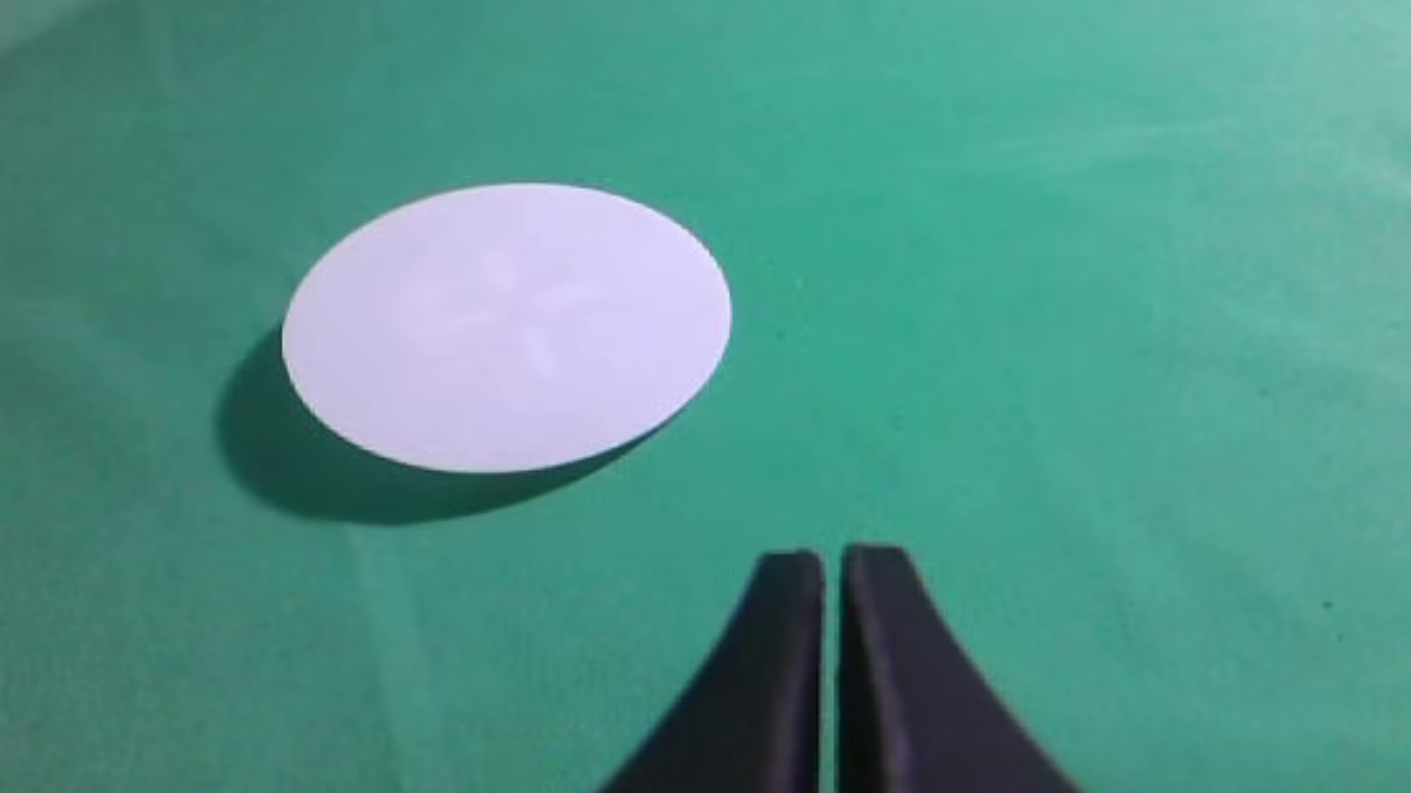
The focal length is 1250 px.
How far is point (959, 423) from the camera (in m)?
0.309
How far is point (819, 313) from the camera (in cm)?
34.5
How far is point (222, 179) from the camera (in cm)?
41.8
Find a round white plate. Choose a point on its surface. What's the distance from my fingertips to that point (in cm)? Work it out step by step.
Where the fingertips would meet: at (837, 645), depth ≈ 12.0 cm
Round white plate: at (499, 326), depth ≈ 33.9 cm
Forward = object depth − fingertip depth = 33.9 − 12.0 = 21.9 cm
Right of the fingertips ≈ -8.7 cm
Down from the fingertips ≈ -2.9 cm
Total distance = √(forward² + right² + down²) = √(21.9² + (-8.7)² + (-2.9)²) = 23.7 cm
